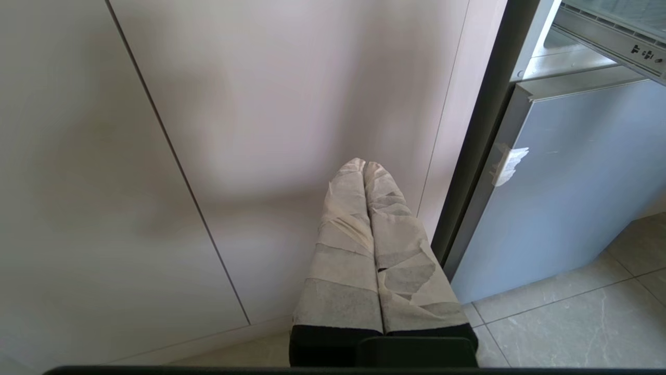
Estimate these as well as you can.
* **estimated depth of the surface at 546,320:** 110 centimeters
* **the surface at 548,169 ↔ the surface at 546,320 distance:** 68 centimeters
* **deeper of the surface at 396,85 and the surface at 548,169:** the surface at 548,169
